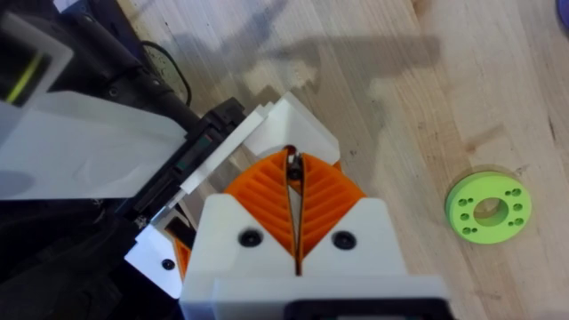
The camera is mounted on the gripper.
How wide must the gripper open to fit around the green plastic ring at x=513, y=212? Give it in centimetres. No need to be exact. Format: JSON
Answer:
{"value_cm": 9}
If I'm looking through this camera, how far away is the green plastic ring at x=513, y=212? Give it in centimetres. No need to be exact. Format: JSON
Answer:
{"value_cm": 38}
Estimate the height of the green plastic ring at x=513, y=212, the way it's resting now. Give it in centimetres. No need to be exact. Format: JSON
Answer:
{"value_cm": 2}
